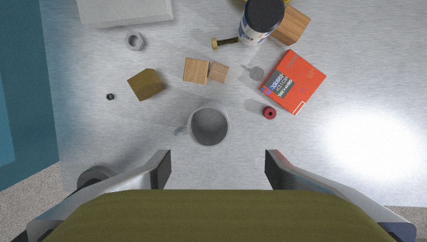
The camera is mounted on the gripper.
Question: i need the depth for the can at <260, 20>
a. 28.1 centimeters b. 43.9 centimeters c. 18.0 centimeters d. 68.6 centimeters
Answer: a

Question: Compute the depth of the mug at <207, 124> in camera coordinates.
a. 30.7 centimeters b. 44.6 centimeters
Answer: b

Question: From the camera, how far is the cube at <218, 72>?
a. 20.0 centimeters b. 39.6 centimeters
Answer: b

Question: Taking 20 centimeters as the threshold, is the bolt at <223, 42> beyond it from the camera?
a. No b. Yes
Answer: b

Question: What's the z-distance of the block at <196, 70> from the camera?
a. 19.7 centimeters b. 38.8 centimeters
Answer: b

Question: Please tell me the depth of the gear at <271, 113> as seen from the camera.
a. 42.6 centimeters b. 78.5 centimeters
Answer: a

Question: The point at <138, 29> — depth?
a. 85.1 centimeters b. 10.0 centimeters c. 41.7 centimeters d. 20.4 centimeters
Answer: c

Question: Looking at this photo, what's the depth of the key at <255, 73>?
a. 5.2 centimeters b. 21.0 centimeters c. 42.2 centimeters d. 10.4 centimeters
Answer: c

